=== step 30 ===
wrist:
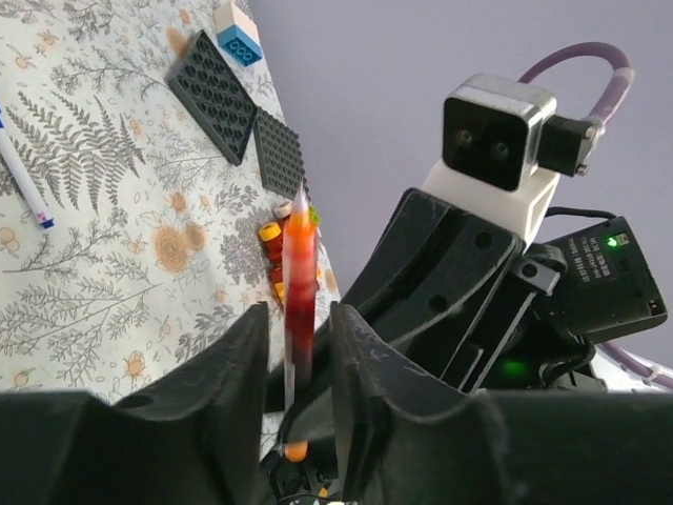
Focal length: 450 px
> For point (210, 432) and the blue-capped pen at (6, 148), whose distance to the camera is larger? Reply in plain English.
I'd go with the blue-capped pen at (6, 148).
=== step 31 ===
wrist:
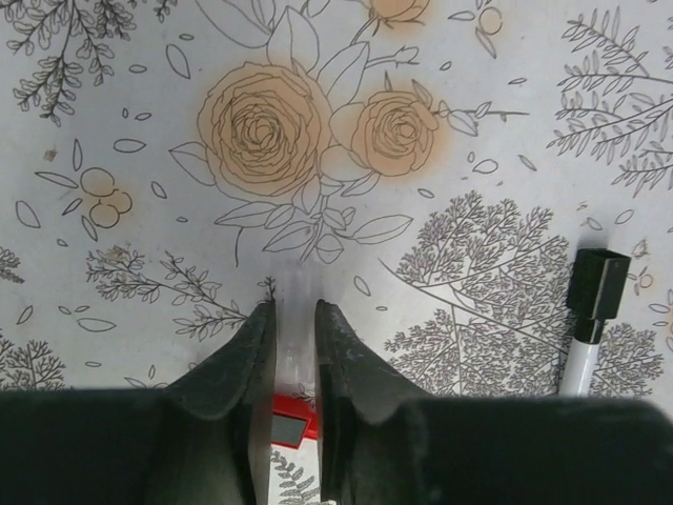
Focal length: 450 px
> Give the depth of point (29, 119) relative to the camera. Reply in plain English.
Depth: 11.9 centimeters.
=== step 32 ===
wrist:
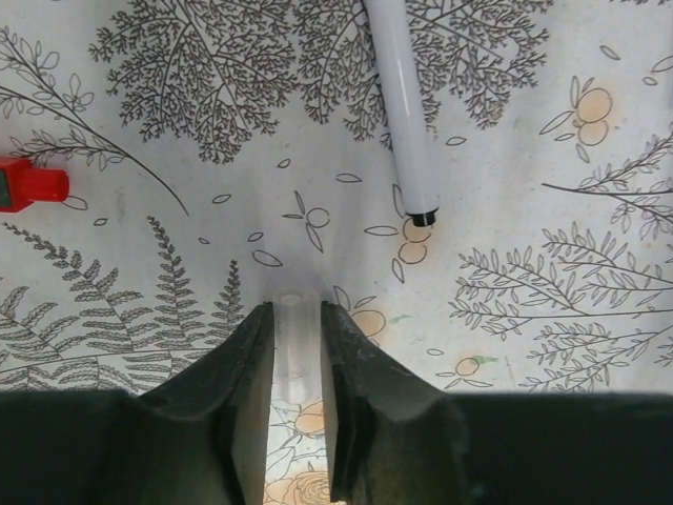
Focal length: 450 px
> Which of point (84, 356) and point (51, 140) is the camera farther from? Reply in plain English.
I think point (84, 356).
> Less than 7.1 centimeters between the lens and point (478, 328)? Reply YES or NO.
NO
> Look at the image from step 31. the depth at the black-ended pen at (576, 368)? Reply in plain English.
17.3 centimeters from the camera.
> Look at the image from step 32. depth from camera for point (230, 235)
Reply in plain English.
Roughly 13.7 centimeters from the viewpoint.
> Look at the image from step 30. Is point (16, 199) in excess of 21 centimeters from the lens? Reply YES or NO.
YES
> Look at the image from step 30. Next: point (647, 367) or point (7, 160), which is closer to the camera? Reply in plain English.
Point (7, 160) is nearer.
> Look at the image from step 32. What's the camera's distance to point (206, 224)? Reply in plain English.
Depth: 13.5 centimeters.
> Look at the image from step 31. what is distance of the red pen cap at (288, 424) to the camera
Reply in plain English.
Depth: 14.9 centimeters.
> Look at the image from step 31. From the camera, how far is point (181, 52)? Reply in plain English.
It's 12.4 centimeters away.
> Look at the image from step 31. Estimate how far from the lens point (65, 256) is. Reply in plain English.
Around 13.1 centimeters.
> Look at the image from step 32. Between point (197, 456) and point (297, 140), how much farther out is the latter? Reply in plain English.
Point (297, 140) is 8.0 centimeters farther back.
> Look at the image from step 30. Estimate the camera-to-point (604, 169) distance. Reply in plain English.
The camera is 67.5 centimeters from point (604, 169).
